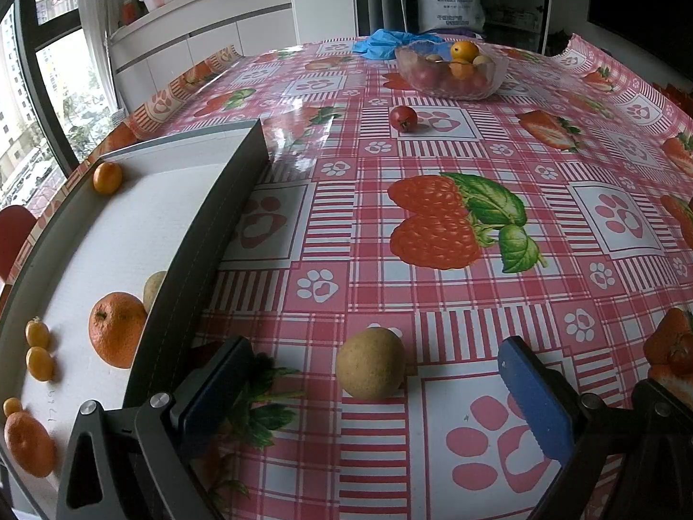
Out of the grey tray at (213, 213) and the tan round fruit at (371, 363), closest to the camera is the tan round fruit.
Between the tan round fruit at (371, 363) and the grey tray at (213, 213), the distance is 11.3 cm.
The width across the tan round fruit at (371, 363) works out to 2.5 cm.
